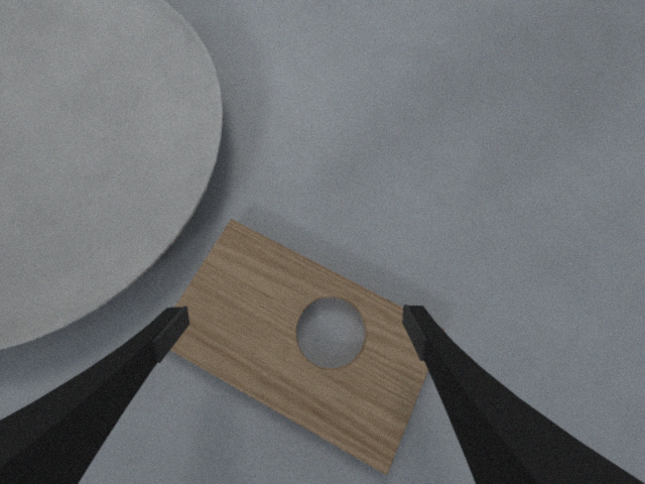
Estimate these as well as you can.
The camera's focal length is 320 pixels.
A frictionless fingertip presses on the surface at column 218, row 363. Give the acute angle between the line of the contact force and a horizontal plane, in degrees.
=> 90 deg
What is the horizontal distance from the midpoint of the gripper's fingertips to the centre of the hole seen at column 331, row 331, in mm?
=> 17 millimetres
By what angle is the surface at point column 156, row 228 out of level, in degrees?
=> 18 deg
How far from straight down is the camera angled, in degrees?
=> 16 deg
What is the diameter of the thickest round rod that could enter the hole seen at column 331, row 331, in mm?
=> 35 millimetres
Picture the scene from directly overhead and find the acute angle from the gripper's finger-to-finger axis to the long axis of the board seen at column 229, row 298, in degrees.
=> 28 deg
